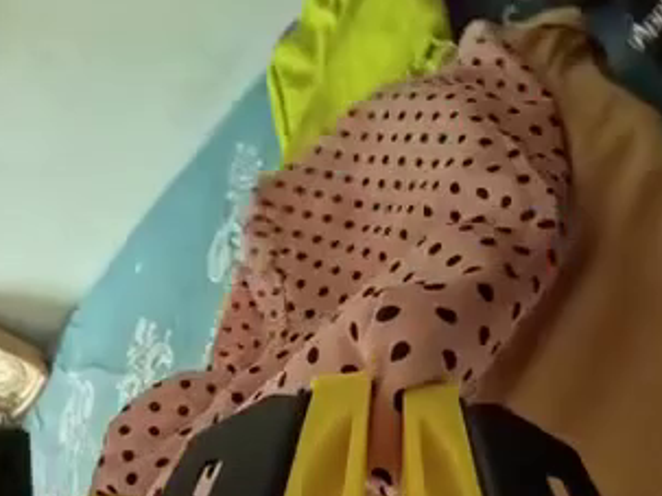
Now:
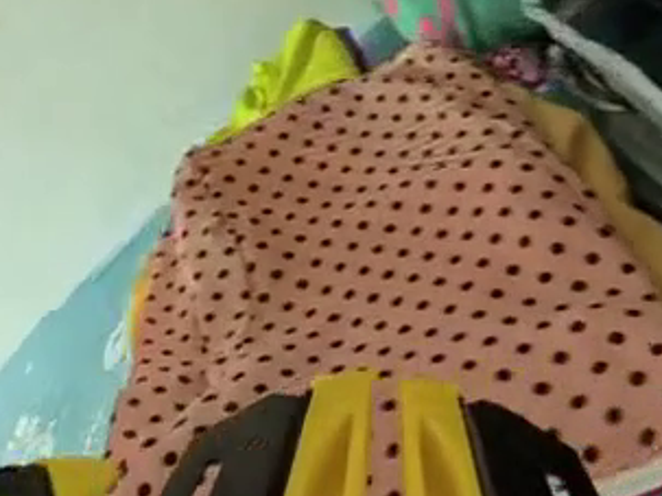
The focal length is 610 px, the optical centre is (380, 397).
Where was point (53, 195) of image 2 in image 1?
[129, 100]
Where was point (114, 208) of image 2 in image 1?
[194, 102]
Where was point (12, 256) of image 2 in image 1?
[100, 162]
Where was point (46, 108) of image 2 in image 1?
[103, 20]
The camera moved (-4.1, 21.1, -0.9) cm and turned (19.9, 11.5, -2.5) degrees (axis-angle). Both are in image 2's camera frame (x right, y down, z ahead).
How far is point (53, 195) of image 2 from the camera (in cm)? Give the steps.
In image 1: (129, 100)
Lens distortion: too large to triangulate
Estimated depth ≈ 131.1 cm
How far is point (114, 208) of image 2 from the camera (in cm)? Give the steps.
In image 1: (194, 102)
Lens distortion: too large to triangulate
Estimated depth ≈ 138.0 cm
